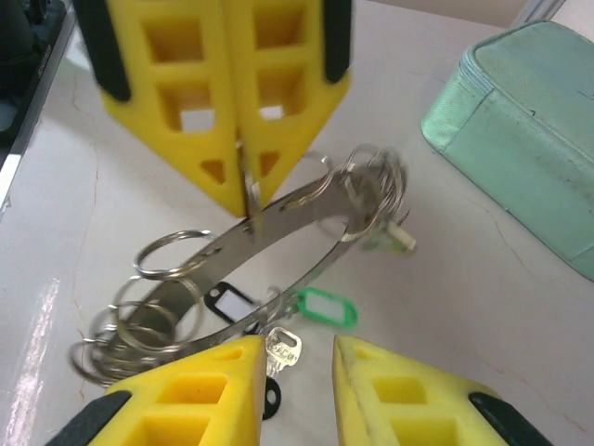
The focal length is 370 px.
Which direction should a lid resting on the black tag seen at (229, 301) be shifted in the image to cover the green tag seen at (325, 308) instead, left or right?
right
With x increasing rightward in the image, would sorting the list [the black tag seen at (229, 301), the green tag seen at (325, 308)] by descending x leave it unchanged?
no
